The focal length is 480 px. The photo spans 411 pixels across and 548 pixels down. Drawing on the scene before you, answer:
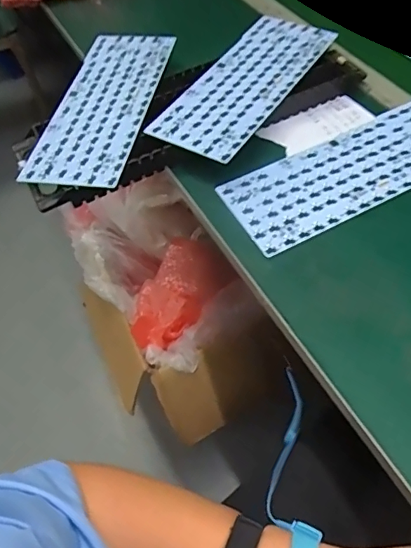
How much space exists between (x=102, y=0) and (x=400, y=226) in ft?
2.44

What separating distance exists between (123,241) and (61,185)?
1.566 feet

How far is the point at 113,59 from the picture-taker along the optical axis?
0.69 metres

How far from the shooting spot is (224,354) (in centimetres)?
87.0

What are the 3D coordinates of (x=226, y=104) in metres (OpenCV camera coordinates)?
(0.028, -0.219, 0.607)

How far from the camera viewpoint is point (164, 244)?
100.8 cm

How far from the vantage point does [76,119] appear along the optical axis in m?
0.61

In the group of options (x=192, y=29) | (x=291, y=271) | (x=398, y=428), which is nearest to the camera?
(x=398, y=428)

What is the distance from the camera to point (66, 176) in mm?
557

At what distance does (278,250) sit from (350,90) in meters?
0.30

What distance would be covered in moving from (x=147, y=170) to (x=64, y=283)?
1168mm

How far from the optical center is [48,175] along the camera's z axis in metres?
0.56

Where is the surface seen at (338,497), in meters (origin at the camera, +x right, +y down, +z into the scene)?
(0.134, 0.226, 0.480)

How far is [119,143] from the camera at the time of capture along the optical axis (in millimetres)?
576

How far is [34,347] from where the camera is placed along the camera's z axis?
1.26m

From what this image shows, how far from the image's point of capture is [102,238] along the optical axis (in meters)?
1.01

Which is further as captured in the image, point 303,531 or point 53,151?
point 53,151

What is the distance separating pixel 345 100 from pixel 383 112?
0.06 metres

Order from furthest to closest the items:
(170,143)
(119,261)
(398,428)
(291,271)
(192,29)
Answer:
1. (119,261)
2. (192,29)
3. (170,143)
4. (291,271)
5. (398,428)

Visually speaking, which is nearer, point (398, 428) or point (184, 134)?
point (398, 428)

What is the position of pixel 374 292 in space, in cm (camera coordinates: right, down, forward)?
(17.0, 1.8, 47.1)

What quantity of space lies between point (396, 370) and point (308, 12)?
87.8cm

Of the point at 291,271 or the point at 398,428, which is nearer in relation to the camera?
the point at 398,428
